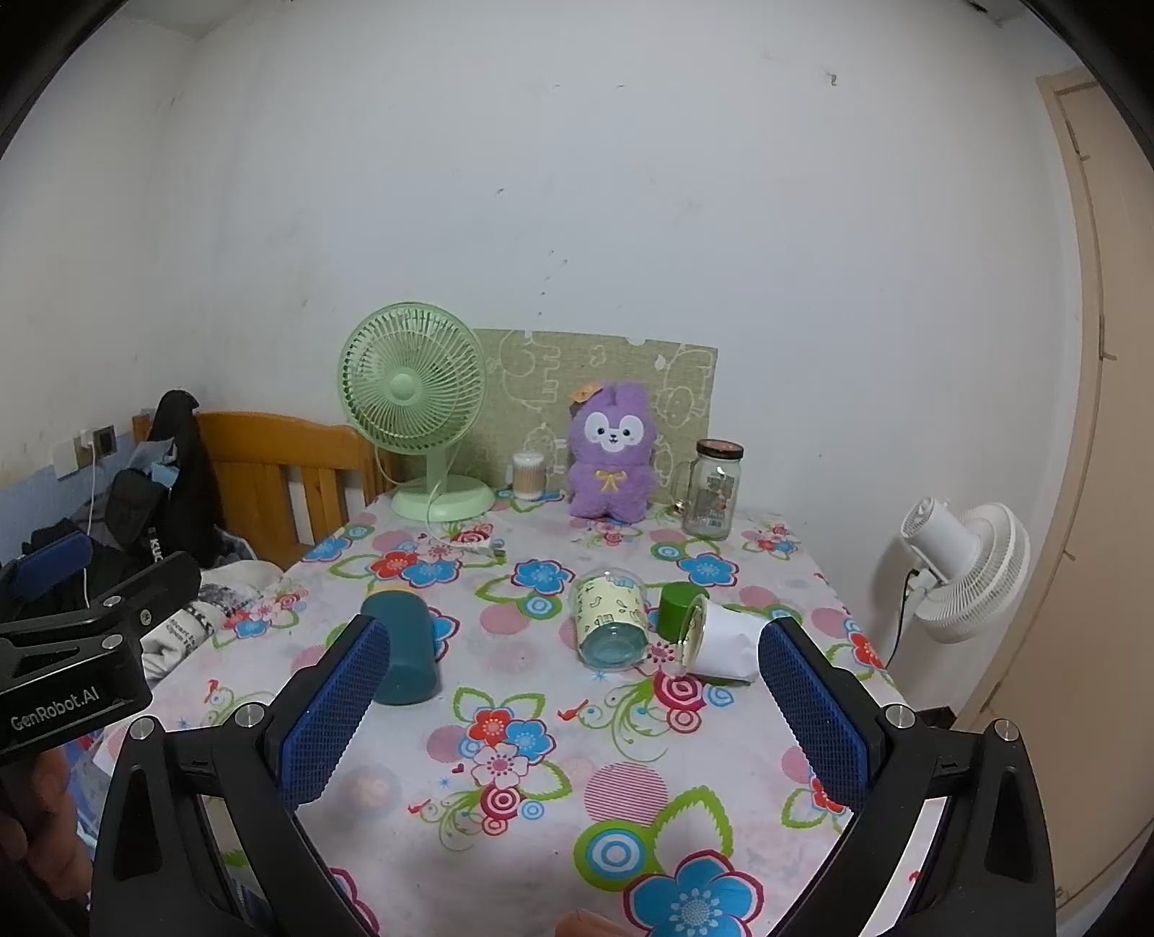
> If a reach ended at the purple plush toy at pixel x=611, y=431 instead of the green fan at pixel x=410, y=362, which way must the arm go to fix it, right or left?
Left.
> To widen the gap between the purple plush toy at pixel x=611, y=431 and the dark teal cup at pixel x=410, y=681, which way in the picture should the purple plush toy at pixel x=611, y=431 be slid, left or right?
Right.
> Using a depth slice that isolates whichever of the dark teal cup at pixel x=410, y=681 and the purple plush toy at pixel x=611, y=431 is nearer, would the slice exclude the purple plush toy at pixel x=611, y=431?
Yes.
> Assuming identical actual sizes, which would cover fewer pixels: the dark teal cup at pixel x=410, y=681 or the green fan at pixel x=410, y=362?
The green fan.
